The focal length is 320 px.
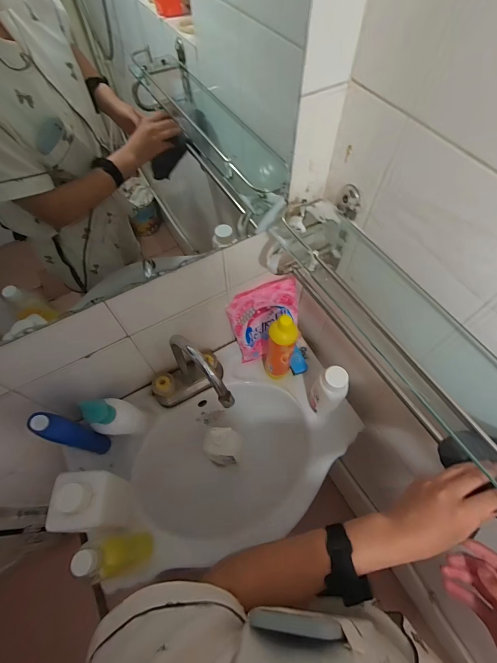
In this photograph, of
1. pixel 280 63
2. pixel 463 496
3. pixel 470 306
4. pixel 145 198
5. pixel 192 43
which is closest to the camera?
pixel 463 496

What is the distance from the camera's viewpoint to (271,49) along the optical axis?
513 millimetres

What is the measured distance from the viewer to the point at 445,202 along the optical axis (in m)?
0.370

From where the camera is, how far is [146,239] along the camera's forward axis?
2113 mm

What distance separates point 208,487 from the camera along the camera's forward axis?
78.2cm

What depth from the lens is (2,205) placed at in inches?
27.89

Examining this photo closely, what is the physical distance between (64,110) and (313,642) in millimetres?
935

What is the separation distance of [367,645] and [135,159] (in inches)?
35.98

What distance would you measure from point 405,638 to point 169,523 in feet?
1.775

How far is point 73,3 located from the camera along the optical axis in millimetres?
1459

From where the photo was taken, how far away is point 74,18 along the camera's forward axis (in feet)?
4.863

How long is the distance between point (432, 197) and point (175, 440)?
0.701m

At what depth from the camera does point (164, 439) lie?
2.465 ft

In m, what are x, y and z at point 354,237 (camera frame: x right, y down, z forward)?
(0.177, -0.157, 0.528)

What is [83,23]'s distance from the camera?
1.470 meters

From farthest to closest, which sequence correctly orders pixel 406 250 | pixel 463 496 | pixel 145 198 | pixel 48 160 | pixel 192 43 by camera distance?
pixel 145 198 > pixel 192 43 > pixel 48 160 > pixel 406 250 > pixel 463 496

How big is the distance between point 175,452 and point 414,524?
0.556 meters

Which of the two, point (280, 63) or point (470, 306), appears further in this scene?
point (280, 63)

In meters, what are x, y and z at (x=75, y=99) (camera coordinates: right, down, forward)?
(-0.382, -0.513, 0.699)

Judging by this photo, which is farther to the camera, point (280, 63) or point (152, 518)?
point (152, 518)

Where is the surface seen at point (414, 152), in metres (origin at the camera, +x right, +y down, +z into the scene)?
(0.194, -0.210, 0.371)

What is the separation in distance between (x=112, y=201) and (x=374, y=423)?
0.920m
